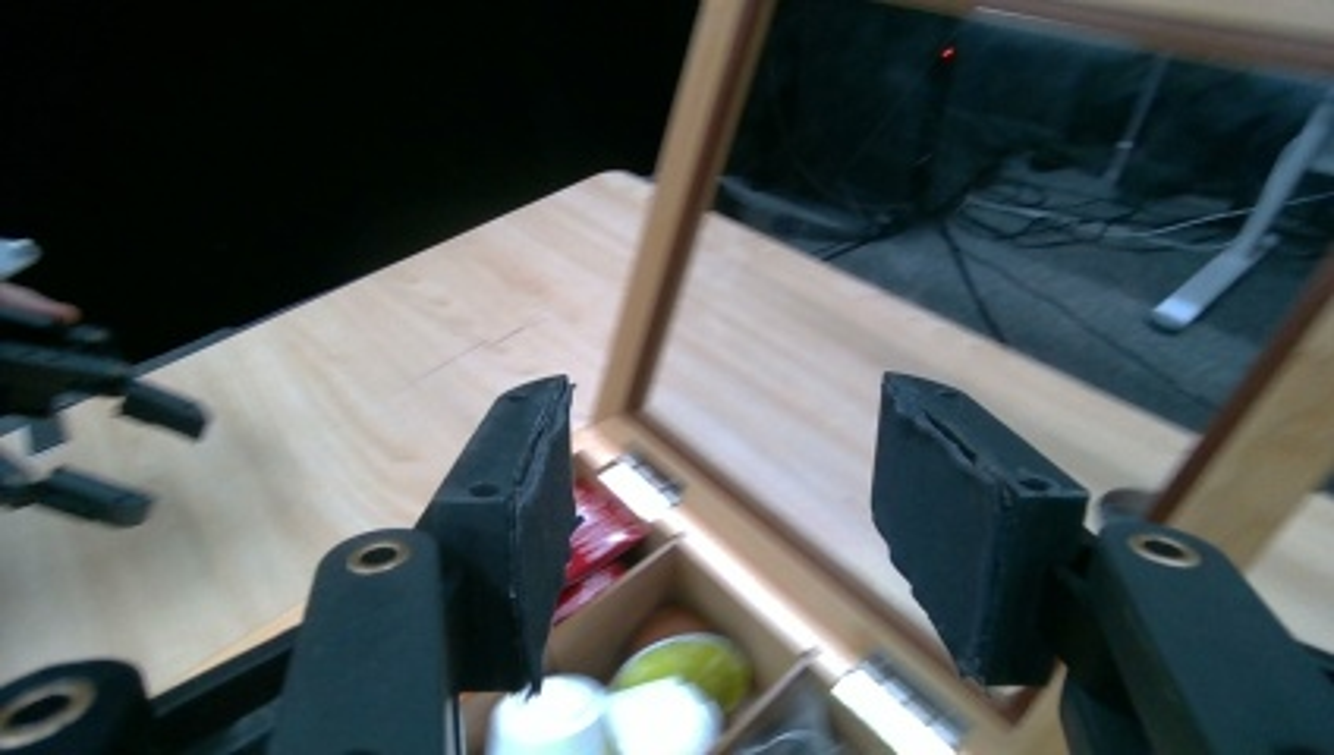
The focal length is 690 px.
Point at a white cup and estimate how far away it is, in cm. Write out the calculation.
Location: (542, 725)
Endpoints: (495, 714), (602, 714)
Apparent size = 602 - 495 = 107 px
Physical size ≈ 3.7 cm
Depth = focal length · physical size / apparent size = 690 · 3.7 / 107 = 23.9 cm
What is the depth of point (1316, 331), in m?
0.151
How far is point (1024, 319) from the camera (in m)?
1.483
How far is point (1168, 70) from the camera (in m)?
1.736
